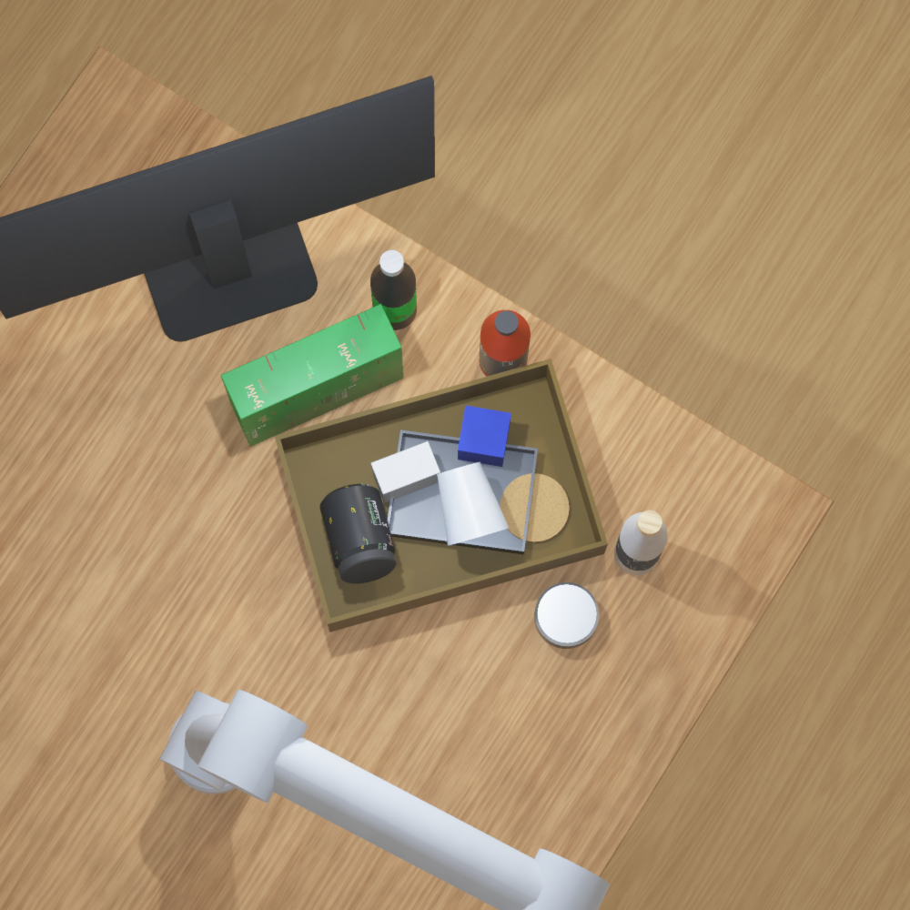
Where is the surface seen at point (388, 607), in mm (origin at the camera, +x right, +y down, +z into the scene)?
(-87, 198, 3395)

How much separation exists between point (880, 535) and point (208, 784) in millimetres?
1526

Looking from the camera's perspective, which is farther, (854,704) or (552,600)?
(854,704)

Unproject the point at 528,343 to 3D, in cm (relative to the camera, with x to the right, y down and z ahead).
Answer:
(9.5, -14.5, 339.9)

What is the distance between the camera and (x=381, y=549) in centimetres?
339.0

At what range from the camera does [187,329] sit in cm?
353.4

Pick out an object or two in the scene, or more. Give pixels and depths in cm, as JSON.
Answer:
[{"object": "cup", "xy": [469, 504], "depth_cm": 338.8}, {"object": "box", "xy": [315, 375], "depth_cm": 335.7}]

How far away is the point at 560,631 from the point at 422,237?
4.121 feet

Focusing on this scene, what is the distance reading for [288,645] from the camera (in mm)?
3456

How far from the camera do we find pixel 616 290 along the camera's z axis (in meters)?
4.49

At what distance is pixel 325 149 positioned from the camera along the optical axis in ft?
10.61

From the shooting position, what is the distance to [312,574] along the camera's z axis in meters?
3.48

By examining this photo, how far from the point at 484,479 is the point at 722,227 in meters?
1.26

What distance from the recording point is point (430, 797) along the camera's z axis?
11.205 feet

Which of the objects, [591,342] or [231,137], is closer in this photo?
[231,137]

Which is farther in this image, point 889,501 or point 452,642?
point 889,501

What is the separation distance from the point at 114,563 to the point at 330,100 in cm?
134.5

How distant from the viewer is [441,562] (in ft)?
11.41
